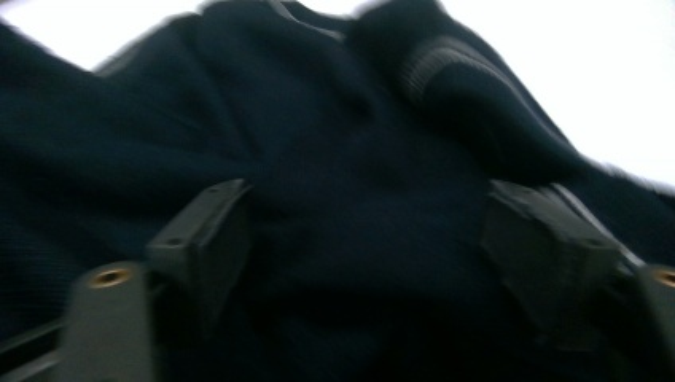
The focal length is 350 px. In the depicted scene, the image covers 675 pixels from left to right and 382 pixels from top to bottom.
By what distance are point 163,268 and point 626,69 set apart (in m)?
0.34

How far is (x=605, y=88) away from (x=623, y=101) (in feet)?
0.06

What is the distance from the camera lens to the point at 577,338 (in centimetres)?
7.6

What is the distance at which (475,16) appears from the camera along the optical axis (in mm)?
336

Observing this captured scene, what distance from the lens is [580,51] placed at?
28.4 cm

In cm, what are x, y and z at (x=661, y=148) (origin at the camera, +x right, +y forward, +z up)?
(19.4, 20.5, 2.5)

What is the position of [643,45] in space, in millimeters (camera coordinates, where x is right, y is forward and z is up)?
(254, 285, 120)

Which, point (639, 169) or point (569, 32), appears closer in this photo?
point (639, 169)

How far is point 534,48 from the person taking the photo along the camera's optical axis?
0.29 meters

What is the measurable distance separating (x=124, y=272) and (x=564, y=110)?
0.27 meters

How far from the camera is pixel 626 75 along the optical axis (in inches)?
10.13

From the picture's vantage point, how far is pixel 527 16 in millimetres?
332

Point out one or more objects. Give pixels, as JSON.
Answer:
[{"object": "blurred dark cloth", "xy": [319, 120]}]

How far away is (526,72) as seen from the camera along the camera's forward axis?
26.5 cm

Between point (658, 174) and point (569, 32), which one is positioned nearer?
point (658, 174)

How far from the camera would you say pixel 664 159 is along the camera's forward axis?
0.20 m

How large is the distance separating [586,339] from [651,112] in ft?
0.76
